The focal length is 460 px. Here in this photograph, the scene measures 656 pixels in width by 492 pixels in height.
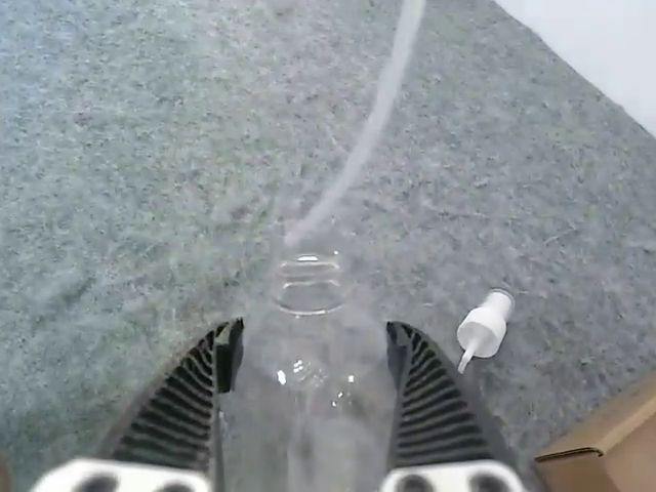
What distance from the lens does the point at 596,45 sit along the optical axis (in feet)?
1.40

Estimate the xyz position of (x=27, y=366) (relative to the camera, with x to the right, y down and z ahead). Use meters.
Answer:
(-0.154, 0.059, 0.230)

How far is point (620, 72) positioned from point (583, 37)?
0.05 meters

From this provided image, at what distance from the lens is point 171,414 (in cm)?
8.8

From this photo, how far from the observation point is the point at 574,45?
17.33 inches

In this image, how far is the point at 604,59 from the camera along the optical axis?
1.400 ft

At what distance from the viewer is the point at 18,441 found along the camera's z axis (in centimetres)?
21.1

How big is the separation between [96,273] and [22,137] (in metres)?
0.11

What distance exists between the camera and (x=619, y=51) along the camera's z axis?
0.41 m

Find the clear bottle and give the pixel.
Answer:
(308, 394)

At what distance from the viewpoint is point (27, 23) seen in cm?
33.4

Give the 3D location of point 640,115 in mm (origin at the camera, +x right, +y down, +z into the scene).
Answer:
(274, -119, 420)

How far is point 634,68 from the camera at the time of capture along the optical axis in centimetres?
41.2

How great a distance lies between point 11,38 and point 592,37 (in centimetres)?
47.9
